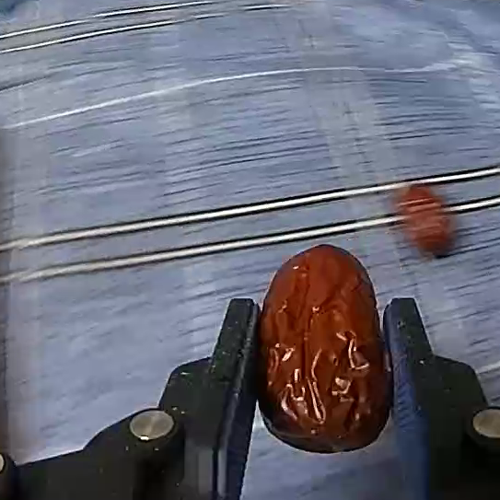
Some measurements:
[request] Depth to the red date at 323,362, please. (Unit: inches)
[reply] 4.0 in
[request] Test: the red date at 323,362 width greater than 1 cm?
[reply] yes
